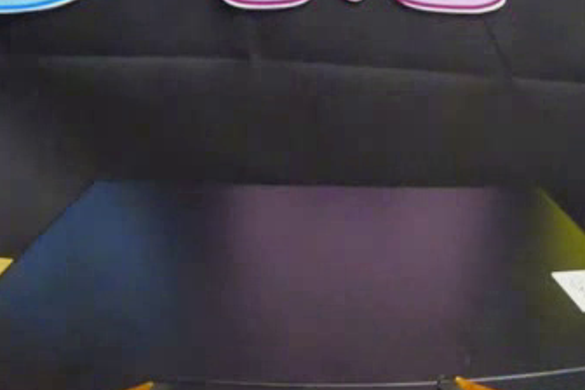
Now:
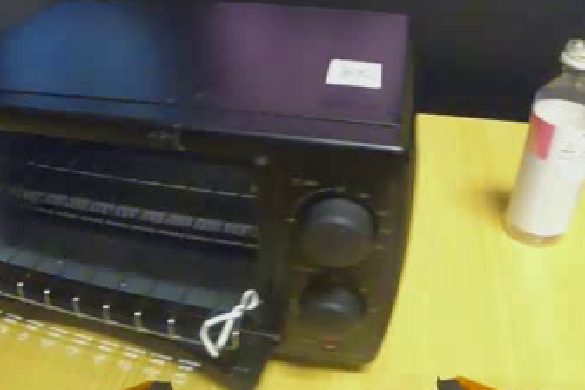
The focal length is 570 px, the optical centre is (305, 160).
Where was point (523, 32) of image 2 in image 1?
[551, 162]
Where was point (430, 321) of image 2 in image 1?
out of view
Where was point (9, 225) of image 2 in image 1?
out of view
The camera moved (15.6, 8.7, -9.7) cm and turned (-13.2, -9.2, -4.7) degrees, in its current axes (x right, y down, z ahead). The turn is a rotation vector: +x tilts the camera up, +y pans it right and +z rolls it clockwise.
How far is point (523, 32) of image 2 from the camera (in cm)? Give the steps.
Match in image 1: (551, 162)
Lens distortion: too large to triangulate
Depth by eye ≈ 78.8 cm
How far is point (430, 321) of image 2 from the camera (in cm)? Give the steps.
Match in image 1: out of view, so can't triangulate
Depth by eye ≈ 39.0 cm
